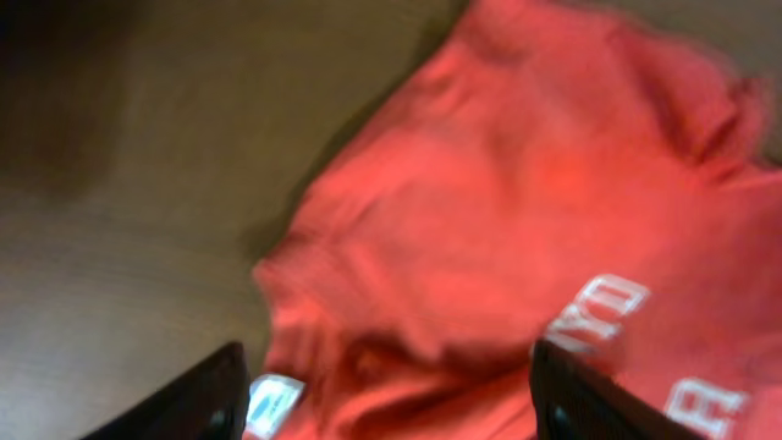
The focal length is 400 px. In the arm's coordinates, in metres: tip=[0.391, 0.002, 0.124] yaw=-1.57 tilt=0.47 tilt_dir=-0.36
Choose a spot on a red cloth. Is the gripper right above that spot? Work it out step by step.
Red cloth: at (546, 177)
Where the gripper would land: (350, 275)
Error right in the image ~ 0.122 m
Error up in the image ~ 0.059 m
Image right, in the arm's axes = (cos(yaw), sin(yaw)) = (cos(-1.57), sin(-1.57)) = (0.001, -1.000)
Image up, in the arm's axes = (-sin(yaw), cos(yaw)) = (1.000, 0.001)
Move = error right * image right + error up * image up = 0.122 * (0.001, -1.000) + 0.059 * (1.000, 0.001) = (0.059, -0.122) m
Goal = tip + move = (0.391, 0.002) + (0.059, -0.122) = (0.450, -0.120) m
Distance to move = sqrt(0.059**2 + (-0.122)**2) = 0.136 m
Lined up (within 0.02 m)? 0.136 >= 0.02, so no
